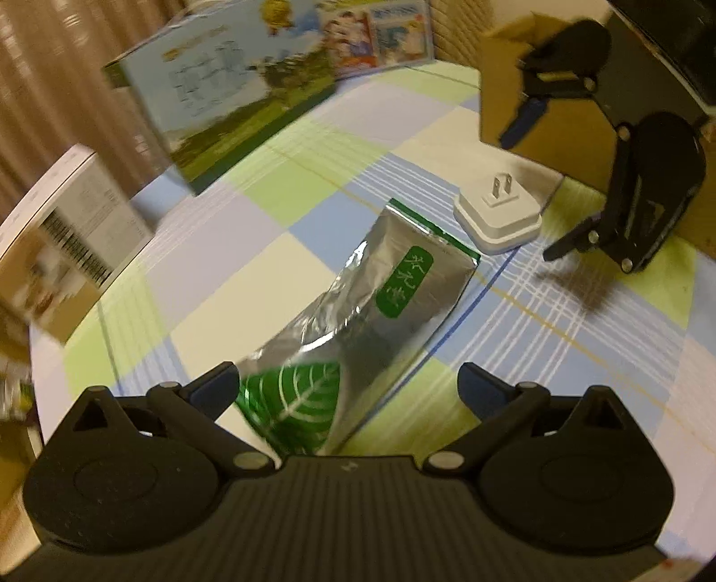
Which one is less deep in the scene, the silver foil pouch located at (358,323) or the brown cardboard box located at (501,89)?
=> silver foil pouch
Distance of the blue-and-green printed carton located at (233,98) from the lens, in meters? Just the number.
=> 0.339
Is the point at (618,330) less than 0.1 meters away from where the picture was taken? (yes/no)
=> No.
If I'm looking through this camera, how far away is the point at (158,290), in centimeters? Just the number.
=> 29.6
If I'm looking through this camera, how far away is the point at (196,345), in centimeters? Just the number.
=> 25.3
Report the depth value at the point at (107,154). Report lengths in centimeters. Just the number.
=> 90.7
